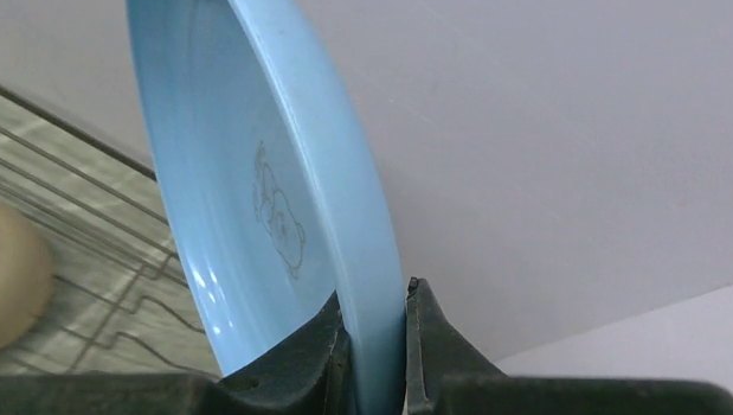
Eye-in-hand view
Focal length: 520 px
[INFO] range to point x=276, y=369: 82 mm.
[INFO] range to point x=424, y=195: 405 mm.
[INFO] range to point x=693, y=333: 381 mm.
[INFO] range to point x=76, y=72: 406 mm.
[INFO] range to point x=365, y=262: 98 mm.
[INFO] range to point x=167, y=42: 207 mm.
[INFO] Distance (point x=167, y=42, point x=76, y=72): 246 mm.
